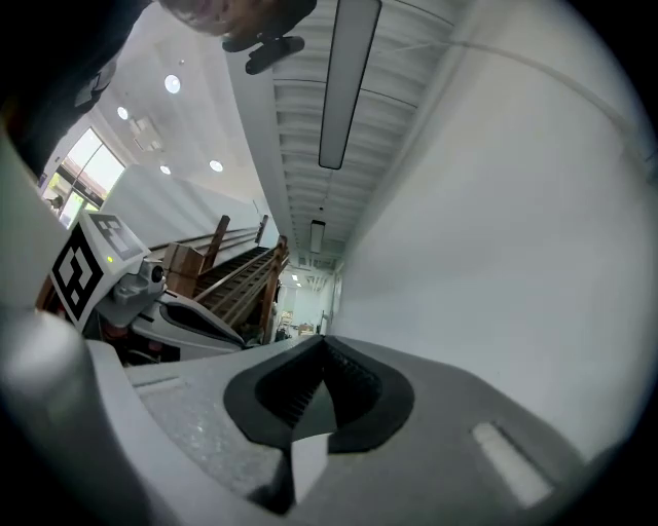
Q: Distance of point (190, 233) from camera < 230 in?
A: yes
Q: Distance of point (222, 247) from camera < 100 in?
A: no
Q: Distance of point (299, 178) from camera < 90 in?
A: yes
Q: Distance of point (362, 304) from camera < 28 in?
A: no
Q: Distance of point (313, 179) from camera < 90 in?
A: yes
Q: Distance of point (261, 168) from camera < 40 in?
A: no
